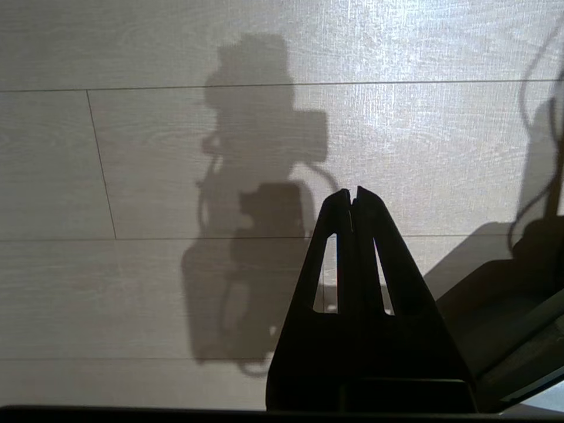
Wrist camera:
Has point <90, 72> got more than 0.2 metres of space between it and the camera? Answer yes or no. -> Yes
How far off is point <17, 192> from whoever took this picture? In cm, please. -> Approximately 54.2 centimetres
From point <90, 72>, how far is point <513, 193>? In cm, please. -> Approximately 54.2 centimetres
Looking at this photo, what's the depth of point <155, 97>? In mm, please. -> Approximately 480 millimetres
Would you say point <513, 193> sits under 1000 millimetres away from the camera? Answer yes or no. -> Yes
